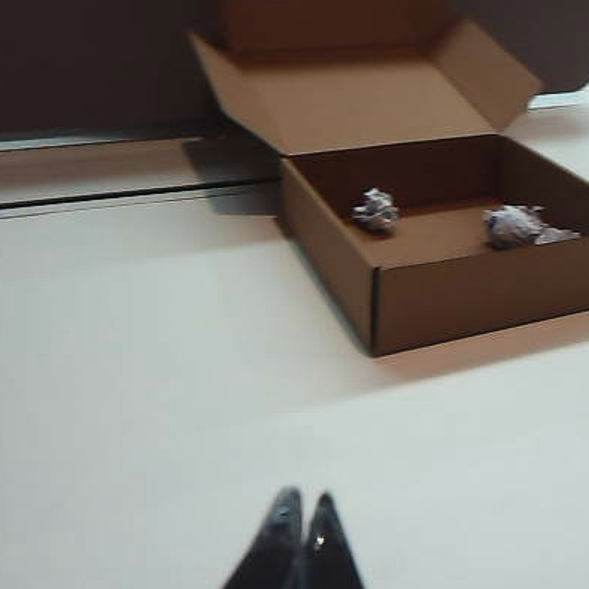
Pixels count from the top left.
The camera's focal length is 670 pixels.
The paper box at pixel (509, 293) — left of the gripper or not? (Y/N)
N.

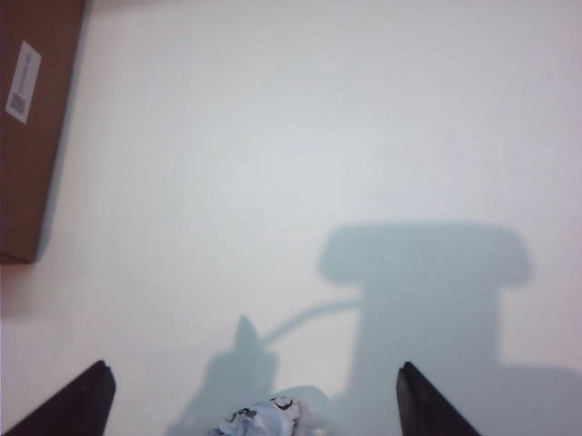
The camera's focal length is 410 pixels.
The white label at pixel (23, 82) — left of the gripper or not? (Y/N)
Y.

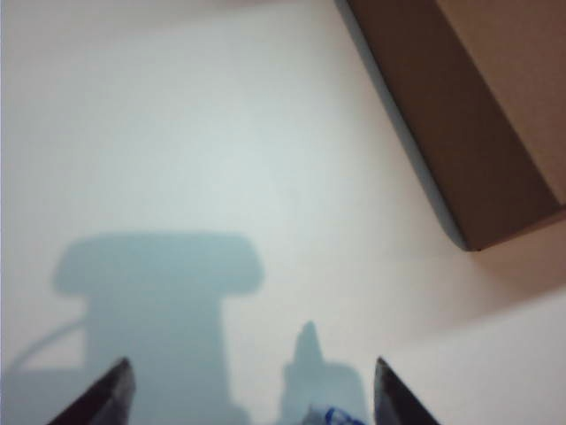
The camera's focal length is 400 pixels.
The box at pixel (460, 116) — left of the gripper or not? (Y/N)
N.

